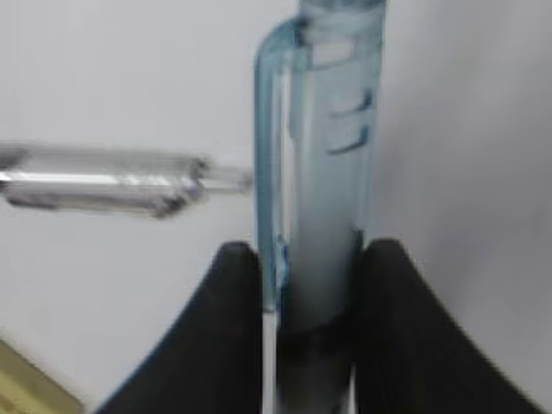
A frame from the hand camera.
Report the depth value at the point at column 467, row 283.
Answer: 21.2 centimetres.
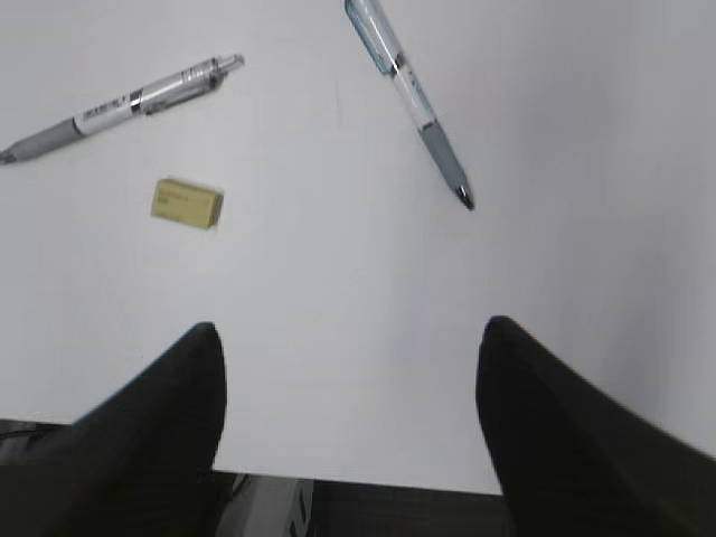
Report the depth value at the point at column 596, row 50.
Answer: 29.3 centimetres.
